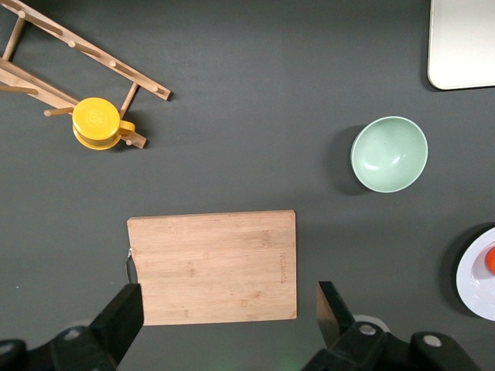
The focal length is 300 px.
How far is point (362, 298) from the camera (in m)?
0.641
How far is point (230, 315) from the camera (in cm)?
63.3
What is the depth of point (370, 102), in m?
0.557
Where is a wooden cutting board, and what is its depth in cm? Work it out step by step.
Position in the image: (210, 268)
Edges: (136, 271), (296, 264)
Span in the image = sqrt((296 - 136)**2 + (271 - 264)**2) = 160 px
Actual span ~ 32.6 cm
Distance from the camera = focal length * actual span / span in the image = 300 * 32.6 / 160 = 61.1 cm
